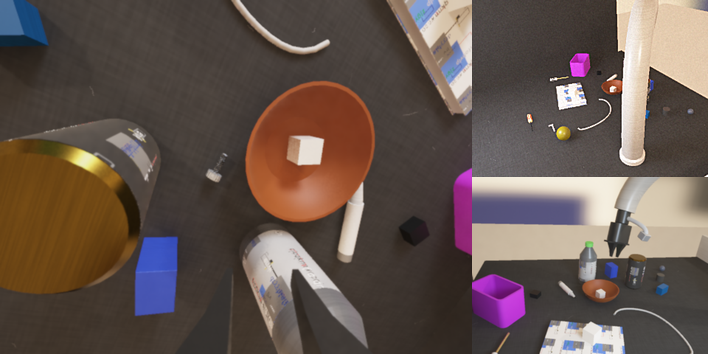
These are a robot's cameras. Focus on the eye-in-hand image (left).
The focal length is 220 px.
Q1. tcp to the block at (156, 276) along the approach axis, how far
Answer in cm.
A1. 4.9 centimeters

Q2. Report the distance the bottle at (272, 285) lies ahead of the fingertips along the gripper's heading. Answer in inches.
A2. 1.8 inches

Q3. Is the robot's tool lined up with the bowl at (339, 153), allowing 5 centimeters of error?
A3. No

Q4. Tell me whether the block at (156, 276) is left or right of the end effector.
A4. Left

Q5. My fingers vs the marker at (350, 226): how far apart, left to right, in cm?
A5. Right: 12.0 centimeters

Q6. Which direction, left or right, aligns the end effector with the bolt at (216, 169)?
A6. Left

